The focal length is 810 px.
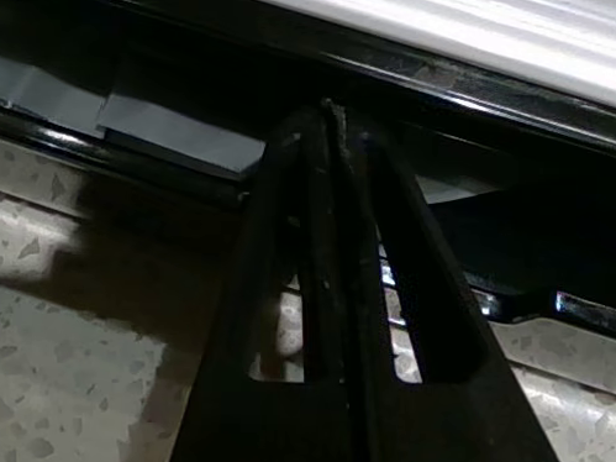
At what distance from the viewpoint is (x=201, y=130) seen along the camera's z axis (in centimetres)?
15.0

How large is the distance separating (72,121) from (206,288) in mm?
46

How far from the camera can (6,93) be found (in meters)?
0.15

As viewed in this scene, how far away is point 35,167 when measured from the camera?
12.8 cm

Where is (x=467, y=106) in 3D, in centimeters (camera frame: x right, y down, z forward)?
(2.2, -1.8, 11.3)

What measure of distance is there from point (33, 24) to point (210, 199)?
2.35 inches

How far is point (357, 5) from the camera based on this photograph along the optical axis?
11.4cm

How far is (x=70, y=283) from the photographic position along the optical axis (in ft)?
0.55

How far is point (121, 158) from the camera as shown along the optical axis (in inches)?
4.70

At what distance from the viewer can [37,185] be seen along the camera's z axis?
0.14 meters

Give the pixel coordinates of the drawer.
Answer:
[64, 127]

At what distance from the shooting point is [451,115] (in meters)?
0.12

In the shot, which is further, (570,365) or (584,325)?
(570,365)

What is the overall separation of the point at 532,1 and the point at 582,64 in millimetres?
12

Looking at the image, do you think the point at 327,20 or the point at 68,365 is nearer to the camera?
the point at 327,20

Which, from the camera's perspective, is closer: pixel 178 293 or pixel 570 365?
pixel 570 365

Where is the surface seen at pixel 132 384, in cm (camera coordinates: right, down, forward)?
(-3.6, 3.1, 16.3)

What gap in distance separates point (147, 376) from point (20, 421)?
0.087 ft
